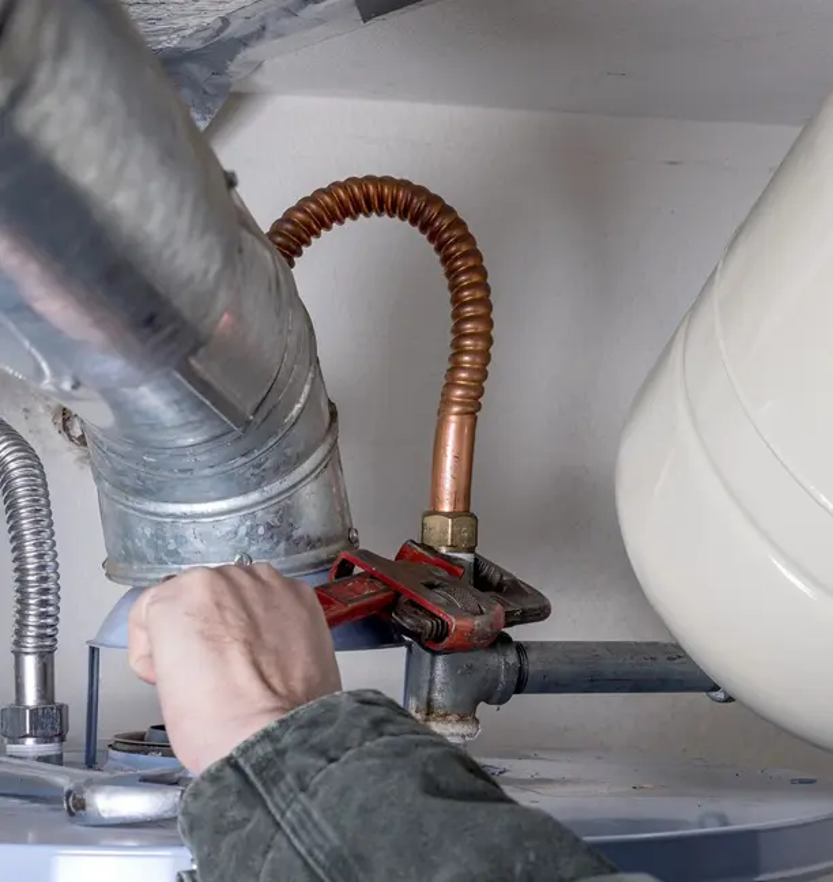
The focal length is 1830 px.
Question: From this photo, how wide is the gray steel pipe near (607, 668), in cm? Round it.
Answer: 3 centimetres

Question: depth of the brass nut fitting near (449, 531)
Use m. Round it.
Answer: 1.01 metres

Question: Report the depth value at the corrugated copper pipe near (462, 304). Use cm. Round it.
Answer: 105 centimetres

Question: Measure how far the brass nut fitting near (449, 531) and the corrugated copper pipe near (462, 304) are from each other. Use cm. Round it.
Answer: 13 centimetres

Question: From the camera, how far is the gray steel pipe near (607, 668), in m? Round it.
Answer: 0.99 metres

